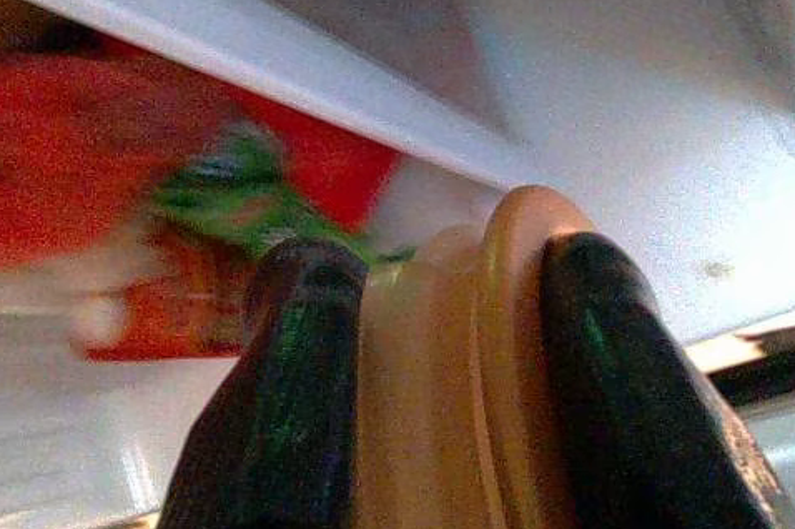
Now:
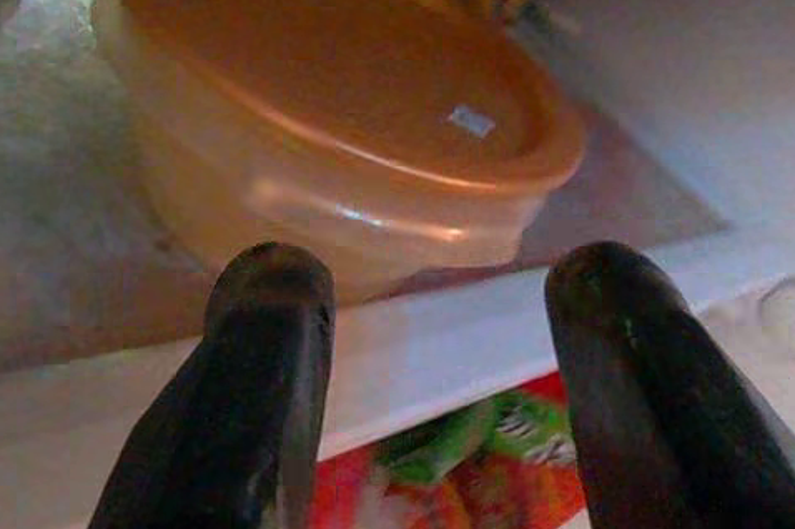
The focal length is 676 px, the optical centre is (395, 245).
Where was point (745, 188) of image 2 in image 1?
[525, 153]
